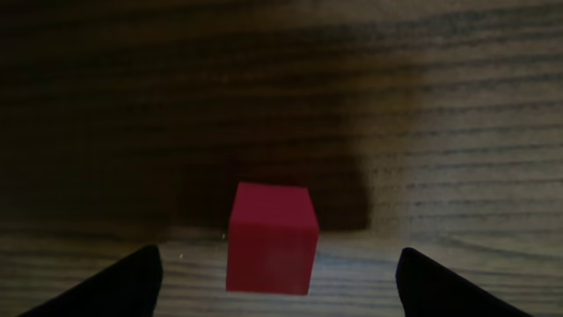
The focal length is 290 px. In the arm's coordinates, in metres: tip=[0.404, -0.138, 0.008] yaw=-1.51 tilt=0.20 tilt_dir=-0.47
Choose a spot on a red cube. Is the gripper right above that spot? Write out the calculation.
Red cube: pixel (270, 238)
Spot straight below the gripper: (276, 264)
Offset right in the picture ≈ -0.002 m
Offset up in the picture ≈ 0.018 m
Picture right, in the arm's axes = (cos(yaw), sin(yaw)) = (cos(-1.51), sin(-1.51)) = (0.061, -0.998)
Picture up, in the arm's axes = (-sin(yaw), cos(yaw)) = (0.998, 0.061)
Move = offset right * picture right + offset up * picture up = -0.002 * (0.061, -0.998) + 0.018 * (0.998, 0.061) = (0.018, 0.003) m
New position = tip + move = (0.404, -0.138) + (0.018, 0.003) = (0.422, -0.135) m
Distance to move = sqrt(0.018^2 + 0.003^2) = 0.018 m
Lined up (within 0.02 m)? 0.018 < 0.02, so yes
